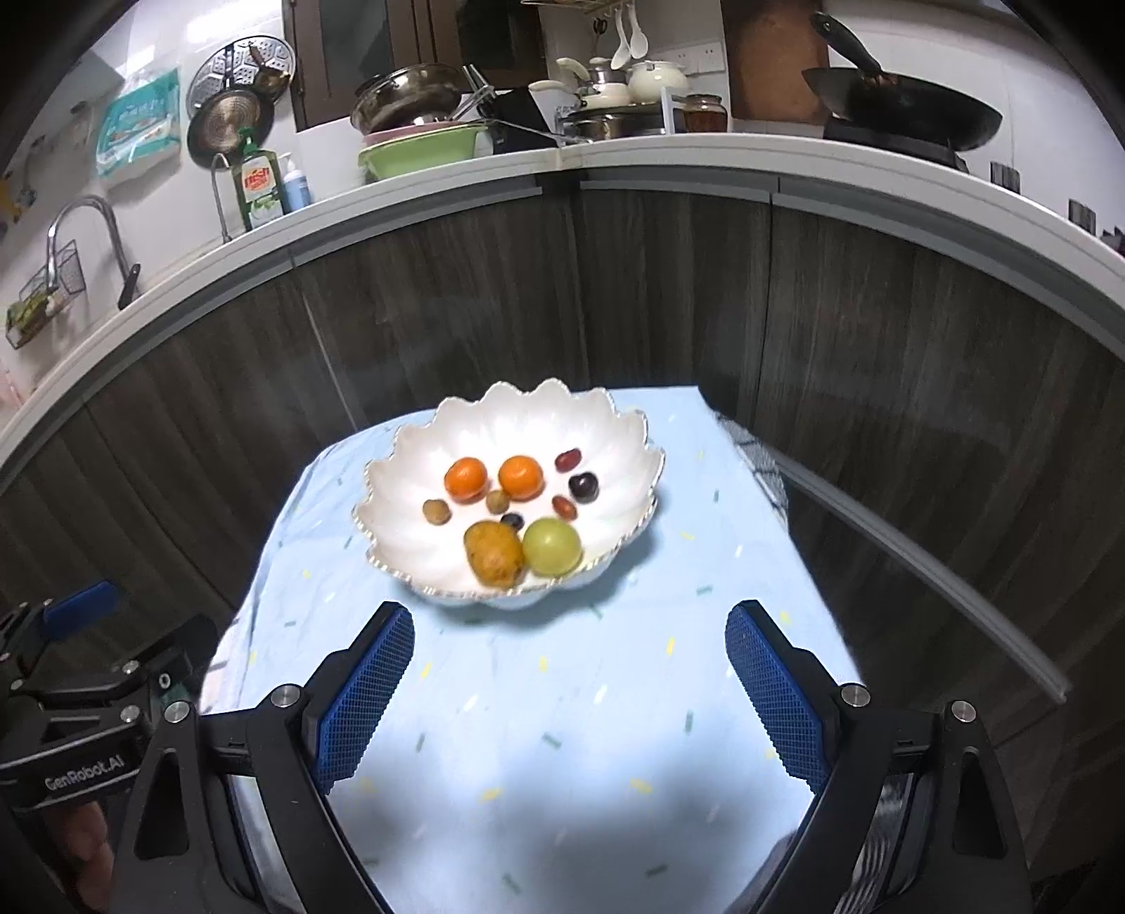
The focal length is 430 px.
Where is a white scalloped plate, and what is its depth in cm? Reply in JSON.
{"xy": [541, 423], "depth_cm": 48.3}
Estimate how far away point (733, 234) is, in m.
0.409
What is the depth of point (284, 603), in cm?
36.1
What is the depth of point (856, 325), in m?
0.341
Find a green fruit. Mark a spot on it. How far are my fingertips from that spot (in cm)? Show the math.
Where the fingertips would meet: pixel (572, 603), depth ≈ 12.9 cm
Green fruit: pixel (553, 547), depth ≈ 33.7 cm
Forward = object depth - fingertip depth = 33.7 - 12.9 = 20.8 cm
Right of the fingertips ≈ -1.4 cm
Down from the fingertips ≈ 1.3 cm
Straight-line distance = √(forward² + right² + down²) = √(20.8² + (-1.4)² + 1.3²) = 20.9 cm
